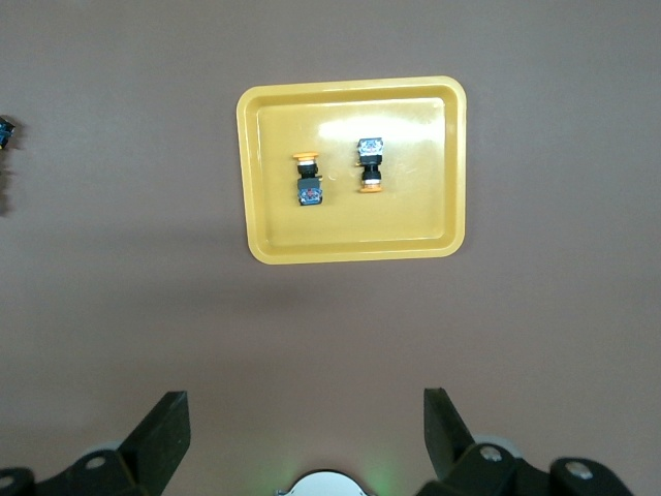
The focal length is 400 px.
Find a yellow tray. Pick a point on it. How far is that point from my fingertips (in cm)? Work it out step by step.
Where the fingertips would meet: at (306, 395), depth ≈ 16.4 cm
Yellow tray: at (411, 219), depth ≈ 63.3 cm
Ahead = object depth − fingertip depth = 63.3 − 16.4 = 46.9 cm
Right of the fingertips ≈ 13.5 cm
Down from the fingertips ≈ -10.7 cm
Total distance = √(ahead² + right² + down²) = √(46.9² + 13.5² + (-10.7)²) = 50.0 cm
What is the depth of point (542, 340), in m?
0.664
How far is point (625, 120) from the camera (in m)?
0.592
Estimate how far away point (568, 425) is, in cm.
69.2
